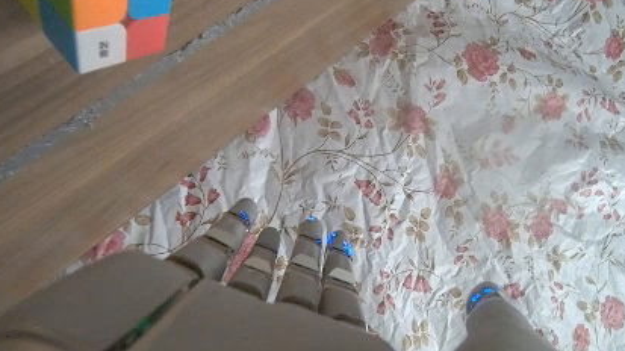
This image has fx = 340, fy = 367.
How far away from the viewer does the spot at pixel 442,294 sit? 0.571 m
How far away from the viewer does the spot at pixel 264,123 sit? 0.598 m
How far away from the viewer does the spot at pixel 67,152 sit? 0.297 m
